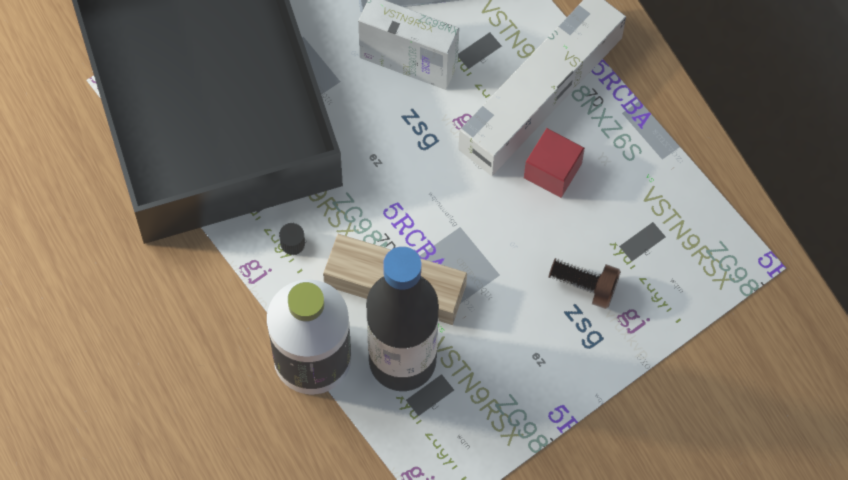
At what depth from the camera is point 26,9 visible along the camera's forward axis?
2.081 m

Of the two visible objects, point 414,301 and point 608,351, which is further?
point 608,351

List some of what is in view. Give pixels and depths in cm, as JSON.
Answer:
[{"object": "bolt", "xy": [588, 280], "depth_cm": 195.7}, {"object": "box", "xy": [541, 84], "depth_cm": 200.5}]

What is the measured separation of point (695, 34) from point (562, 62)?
668mm

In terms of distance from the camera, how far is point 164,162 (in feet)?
6.623

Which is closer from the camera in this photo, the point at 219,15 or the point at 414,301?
the point at 414,301

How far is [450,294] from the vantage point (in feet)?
6.369

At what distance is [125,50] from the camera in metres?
2.061

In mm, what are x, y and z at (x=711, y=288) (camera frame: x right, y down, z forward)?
(257, 43, 1981)

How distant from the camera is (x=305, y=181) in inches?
77.89

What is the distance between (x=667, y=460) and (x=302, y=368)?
328mm

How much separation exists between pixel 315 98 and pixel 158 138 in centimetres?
15.7

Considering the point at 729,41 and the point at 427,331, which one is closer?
the point at 427,331

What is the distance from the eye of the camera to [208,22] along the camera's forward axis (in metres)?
2.072

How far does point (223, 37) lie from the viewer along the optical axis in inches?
81.36

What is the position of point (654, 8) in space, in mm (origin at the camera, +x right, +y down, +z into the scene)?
(284, -286, 2734)

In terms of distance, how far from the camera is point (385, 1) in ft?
6.561

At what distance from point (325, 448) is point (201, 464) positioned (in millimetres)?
108
